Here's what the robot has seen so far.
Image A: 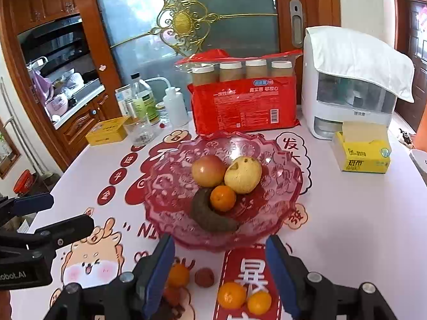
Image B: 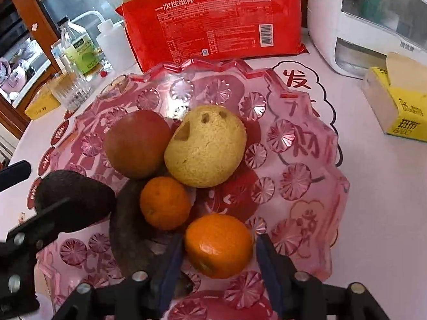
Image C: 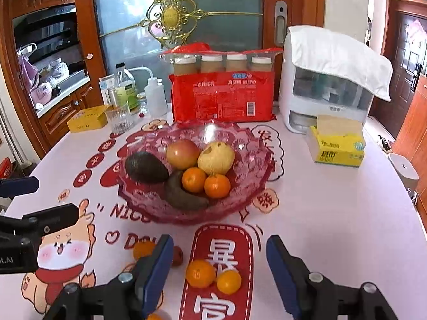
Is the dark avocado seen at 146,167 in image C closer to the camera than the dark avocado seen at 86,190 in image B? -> no
